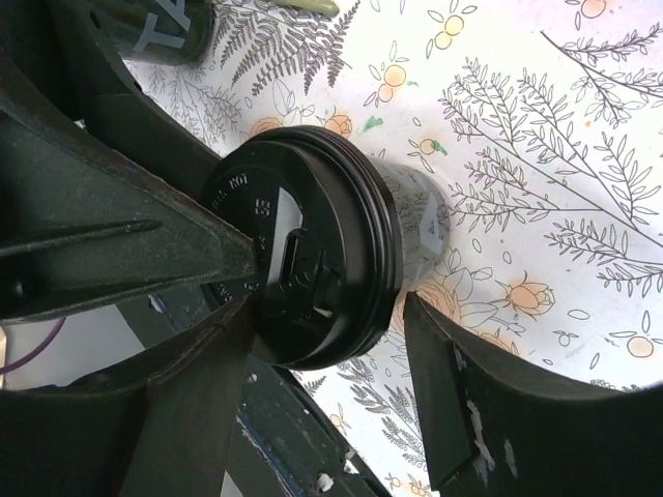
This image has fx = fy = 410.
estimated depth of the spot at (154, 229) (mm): 131
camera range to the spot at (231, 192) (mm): 149
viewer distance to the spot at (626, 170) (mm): 167
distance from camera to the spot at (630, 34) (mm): 160
